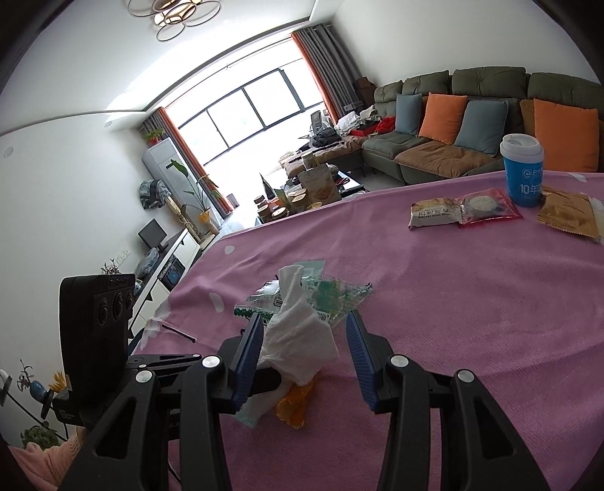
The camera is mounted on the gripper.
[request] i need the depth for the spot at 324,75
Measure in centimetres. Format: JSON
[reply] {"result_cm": 247.2}
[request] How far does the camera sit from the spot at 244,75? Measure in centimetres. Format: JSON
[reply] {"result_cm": 296.5}
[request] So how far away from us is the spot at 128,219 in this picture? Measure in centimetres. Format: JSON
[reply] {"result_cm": 203.3}
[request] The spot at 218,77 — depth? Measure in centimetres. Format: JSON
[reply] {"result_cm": 264.1}
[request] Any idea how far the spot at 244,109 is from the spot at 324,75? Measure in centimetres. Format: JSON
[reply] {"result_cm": 192.9}
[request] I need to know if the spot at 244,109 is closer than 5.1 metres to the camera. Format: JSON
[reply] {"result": true}
